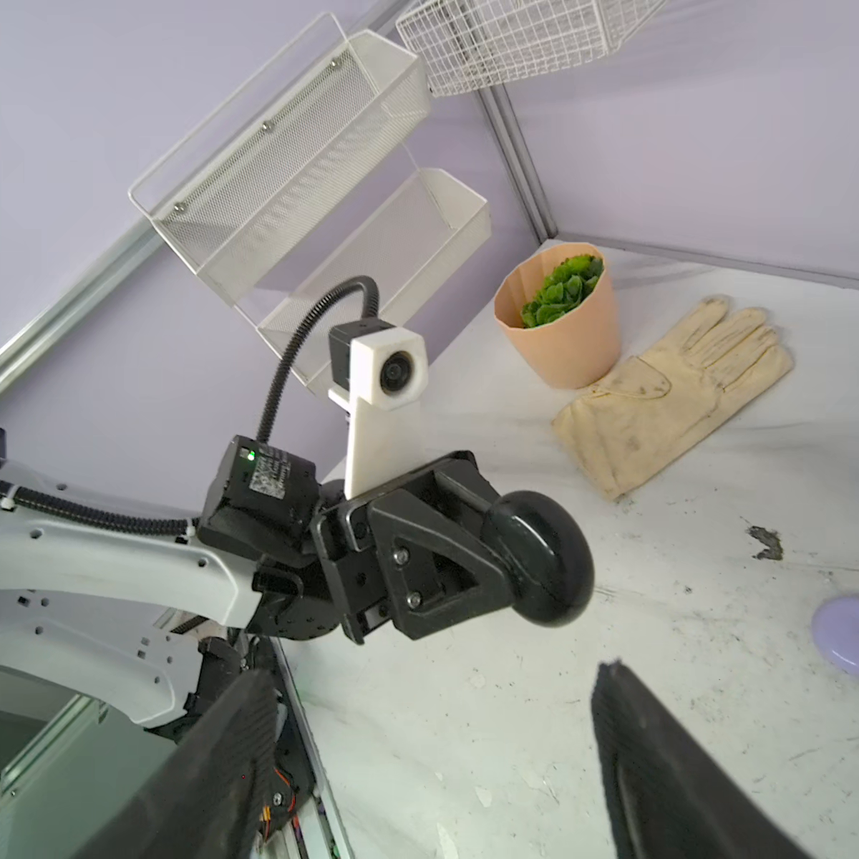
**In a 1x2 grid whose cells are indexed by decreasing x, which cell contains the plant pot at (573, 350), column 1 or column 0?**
Column 0.

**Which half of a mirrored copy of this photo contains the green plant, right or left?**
Left.

